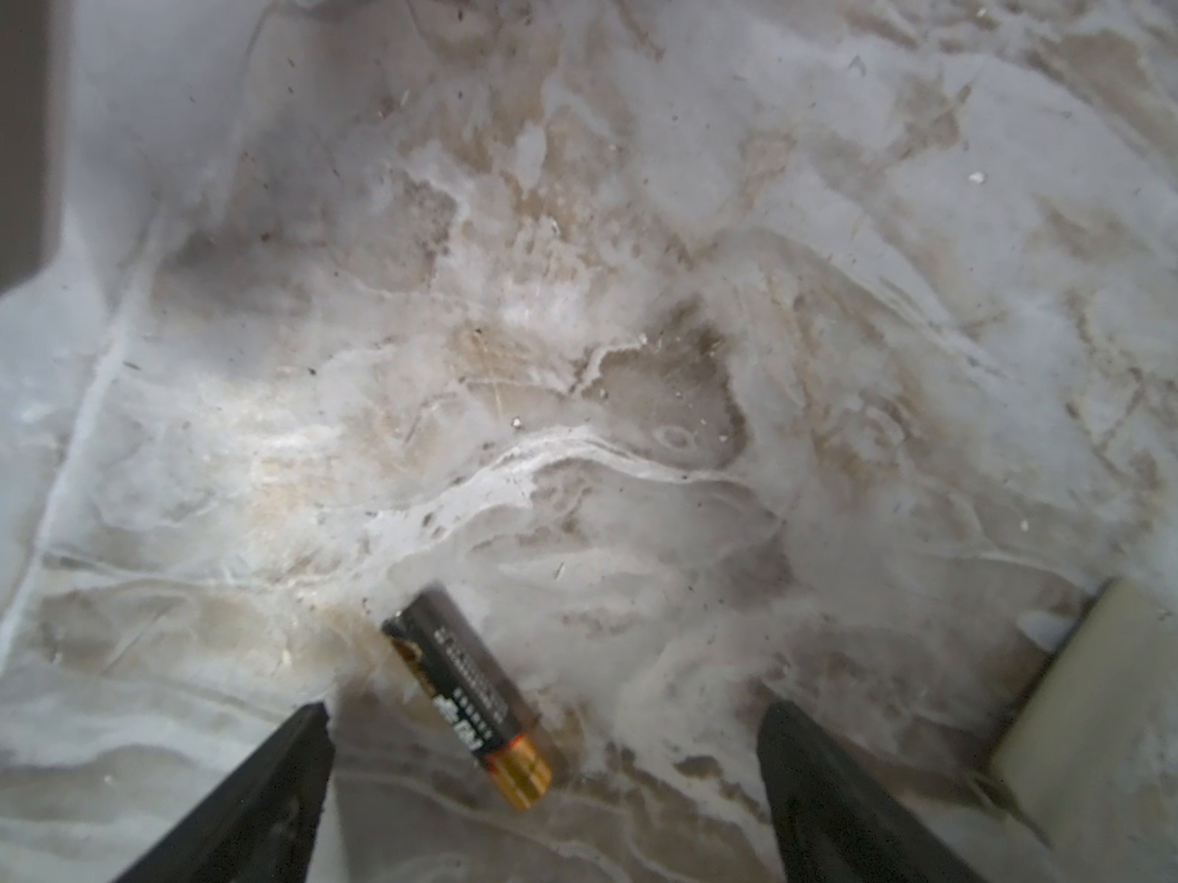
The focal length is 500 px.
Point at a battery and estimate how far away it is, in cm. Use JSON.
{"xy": [442, 650], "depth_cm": 9.5}
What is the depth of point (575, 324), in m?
0.107
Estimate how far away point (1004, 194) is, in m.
0.117
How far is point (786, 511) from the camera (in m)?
0.111
